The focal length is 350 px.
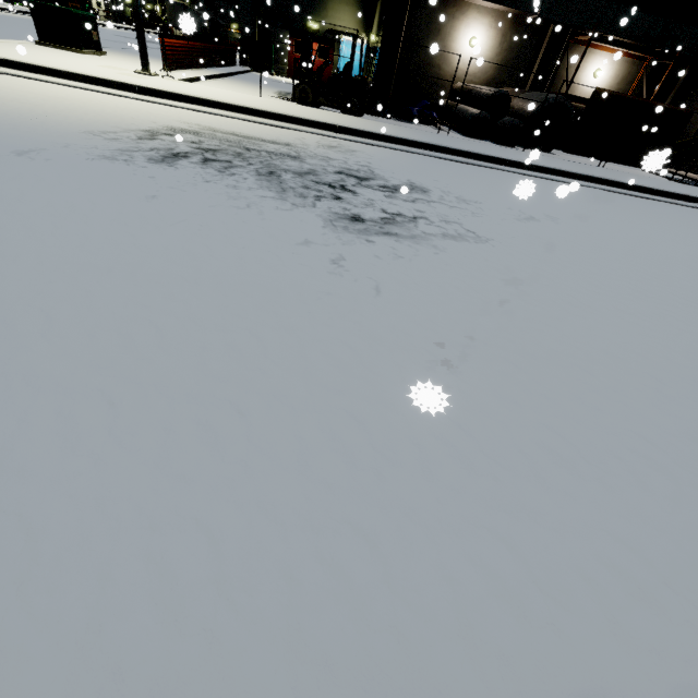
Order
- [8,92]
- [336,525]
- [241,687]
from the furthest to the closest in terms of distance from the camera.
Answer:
[8,92] → [336,525] → [241,687]

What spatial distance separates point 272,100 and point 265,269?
10.7 metres

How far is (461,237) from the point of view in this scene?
478 centimetres

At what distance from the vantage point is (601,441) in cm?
220

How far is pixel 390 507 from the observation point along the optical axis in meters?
1.61

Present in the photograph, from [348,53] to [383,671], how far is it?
28.3 metres

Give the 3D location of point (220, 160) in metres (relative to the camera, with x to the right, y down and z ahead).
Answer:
(-2.06, -3.02, 5.60)

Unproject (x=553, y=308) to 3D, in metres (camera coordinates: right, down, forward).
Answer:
(2.09, -0.42, 3.56)

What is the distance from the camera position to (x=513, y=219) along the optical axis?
5977mm

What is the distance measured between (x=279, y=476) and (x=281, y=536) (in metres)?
0.27

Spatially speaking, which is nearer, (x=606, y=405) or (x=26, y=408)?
(x=26, y=408)

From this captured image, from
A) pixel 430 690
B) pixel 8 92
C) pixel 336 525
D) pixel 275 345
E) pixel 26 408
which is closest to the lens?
pixel 430 690

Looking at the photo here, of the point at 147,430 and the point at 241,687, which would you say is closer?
the point at 241,687

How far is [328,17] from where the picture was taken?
2211 centimetres

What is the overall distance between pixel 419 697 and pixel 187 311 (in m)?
2.38

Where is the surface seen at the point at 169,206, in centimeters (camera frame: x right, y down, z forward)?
(-196, -155, 381)

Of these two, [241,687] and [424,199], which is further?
[424,199]

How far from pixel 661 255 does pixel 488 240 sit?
11.6ft

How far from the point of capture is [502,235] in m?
5.19

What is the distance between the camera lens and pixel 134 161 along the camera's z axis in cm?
479

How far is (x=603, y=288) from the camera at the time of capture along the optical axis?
423cm

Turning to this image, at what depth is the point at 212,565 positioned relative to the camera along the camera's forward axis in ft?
4.32

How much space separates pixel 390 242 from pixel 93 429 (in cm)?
344
